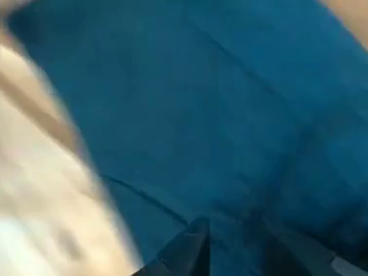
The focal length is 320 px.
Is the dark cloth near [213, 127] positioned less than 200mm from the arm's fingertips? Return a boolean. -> true
